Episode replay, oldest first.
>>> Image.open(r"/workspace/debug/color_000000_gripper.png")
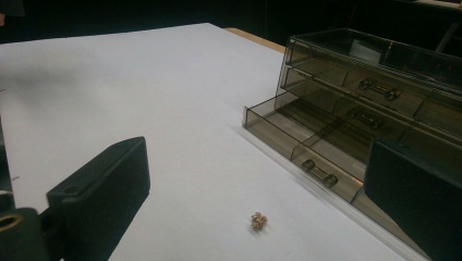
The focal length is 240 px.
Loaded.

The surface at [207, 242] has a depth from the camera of 17.9 cm.
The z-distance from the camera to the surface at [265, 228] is 19.2 cm.
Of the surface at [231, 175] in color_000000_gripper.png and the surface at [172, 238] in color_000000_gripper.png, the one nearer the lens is the surface at [172, 238] in color_000000_gripper.png.
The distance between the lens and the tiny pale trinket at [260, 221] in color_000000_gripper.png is 18.8 cm.
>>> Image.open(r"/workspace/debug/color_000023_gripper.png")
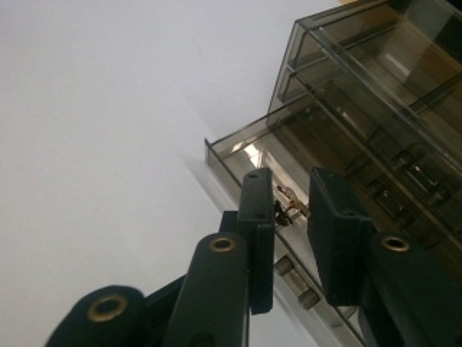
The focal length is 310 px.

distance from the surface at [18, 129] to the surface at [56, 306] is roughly 13.9 cm
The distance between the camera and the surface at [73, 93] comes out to 27.3 cm.
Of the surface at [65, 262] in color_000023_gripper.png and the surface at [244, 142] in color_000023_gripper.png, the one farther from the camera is the surface at [244, 142] in color_000023_gripper.png.
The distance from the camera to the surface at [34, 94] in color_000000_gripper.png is 32.3 cm.
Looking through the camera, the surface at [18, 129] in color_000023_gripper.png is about 25.0 cm away.
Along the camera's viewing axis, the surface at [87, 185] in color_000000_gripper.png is 5.8 cm out.
